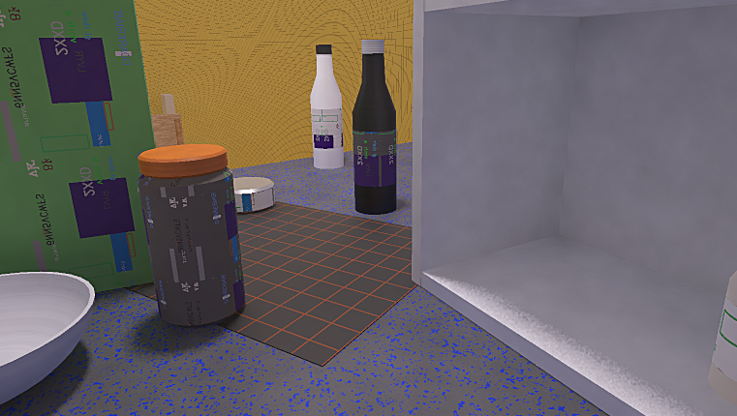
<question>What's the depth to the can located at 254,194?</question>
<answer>26.7 inches</answer>
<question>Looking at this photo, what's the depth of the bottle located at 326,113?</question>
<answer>36.0 inches</answer>
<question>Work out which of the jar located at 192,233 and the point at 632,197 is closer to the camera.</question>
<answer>the jar located at 192,233</answer>
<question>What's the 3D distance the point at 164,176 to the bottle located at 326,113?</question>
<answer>22.8 inches</answer>
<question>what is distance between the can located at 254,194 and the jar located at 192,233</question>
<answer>12.1 inches</answer>
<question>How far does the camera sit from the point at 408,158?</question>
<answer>40.5 inches</answer>
